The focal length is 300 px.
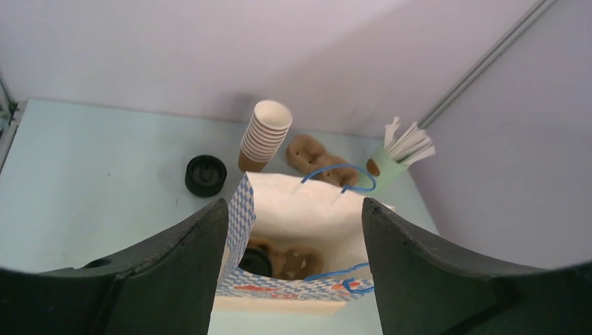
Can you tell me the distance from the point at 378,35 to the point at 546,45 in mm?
442

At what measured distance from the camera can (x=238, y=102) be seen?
835 millimetres

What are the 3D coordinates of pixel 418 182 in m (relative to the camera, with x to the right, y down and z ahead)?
(0.456, 0.052, 1.129)

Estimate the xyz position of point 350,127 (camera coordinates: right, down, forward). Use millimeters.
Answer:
(185, -144, 1044)

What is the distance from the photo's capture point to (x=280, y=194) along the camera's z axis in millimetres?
522

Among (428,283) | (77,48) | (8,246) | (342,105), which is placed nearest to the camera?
(428,283)

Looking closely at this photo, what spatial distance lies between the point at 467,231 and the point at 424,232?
0.999m

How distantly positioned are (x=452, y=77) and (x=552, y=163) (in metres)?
0.373

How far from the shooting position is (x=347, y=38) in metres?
0.739

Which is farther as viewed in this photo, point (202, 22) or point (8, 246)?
point (202, 22)

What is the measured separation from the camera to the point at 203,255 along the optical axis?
110mm

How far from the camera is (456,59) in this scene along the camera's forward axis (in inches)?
34.87

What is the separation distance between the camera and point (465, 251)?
0.085m

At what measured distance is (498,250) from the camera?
85.8cm

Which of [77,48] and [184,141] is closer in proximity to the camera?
[77,48]

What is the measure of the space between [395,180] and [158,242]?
1.012 meters

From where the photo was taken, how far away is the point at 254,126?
664 millimetres

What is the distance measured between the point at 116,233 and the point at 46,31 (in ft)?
1.354

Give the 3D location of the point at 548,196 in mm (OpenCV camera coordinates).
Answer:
(638, 71, 755)

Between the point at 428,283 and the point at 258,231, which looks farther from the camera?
the point at 258,231

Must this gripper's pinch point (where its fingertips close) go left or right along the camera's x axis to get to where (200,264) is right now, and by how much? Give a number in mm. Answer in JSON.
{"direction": "left", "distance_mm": 33}

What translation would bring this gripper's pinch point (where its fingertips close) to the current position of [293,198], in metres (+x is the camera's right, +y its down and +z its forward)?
(-0.006, 0.035, 0.384)

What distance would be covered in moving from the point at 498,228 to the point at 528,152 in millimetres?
229

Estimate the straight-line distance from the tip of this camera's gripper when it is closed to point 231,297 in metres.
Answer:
0.437

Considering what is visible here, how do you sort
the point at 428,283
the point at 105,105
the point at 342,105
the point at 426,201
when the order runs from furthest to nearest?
the point at 426,201, the point at 342,105, the point at 105,105, the point at 428,283

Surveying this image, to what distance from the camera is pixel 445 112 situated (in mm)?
1038

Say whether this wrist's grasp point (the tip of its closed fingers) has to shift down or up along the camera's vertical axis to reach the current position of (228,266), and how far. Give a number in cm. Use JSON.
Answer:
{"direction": "down", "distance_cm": 12.0}
